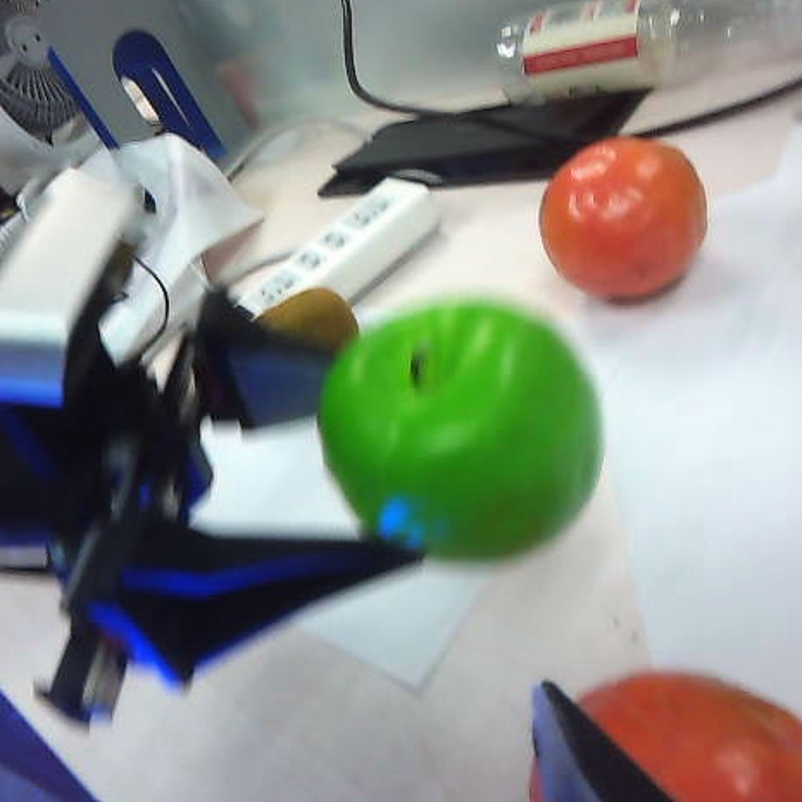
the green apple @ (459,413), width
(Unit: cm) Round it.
Approx. 8 cm.
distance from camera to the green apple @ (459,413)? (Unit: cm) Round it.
Approx. 20 cm.
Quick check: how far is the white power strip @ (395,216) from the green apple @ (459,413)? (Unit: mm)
Approx. 353 mm.
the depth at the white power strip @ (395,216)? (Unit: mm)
Approx. 530 mm.
